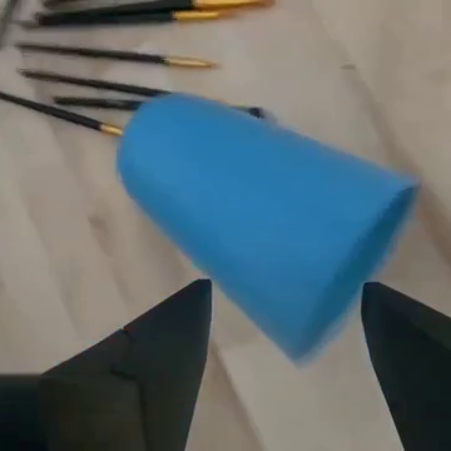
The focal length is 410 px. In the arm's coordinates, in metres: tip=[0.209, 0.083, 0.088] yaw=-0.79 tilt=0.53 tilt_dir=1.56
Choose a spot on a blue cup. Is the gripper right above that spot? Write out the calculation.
Blue cup: pixel (259, 232)
Where the gripper would land: (311, 289)
Gap right in the picture ~ -0.018 m
Gap up in the picture ~ 0.018 m
Picture right, in the arm's axes = (cos(yaw), sin(yaw)) = (cos(-0.79), sin(-0.79)) = (0.704, -0.710)
Picture up, in the arm's axes = (-sin(yaw), cos(yaw)) = (0.710, 0.704)
Move = gap right * picture right + gap up * picture up = -0.018 * (0.704, -0.710) + 0.018 * (0.710, 0.704) = (0.000, 0.025) m
Target = tip + move = (0.209, 0.083) + (0.000, 0.025) = (0.209, 0.108) m
Distance to move = sqrt(0.000**2 + 0.025**2) = 0.025 m
Lined up (within 0.02 m)? 0.025 >= 0.02, so no
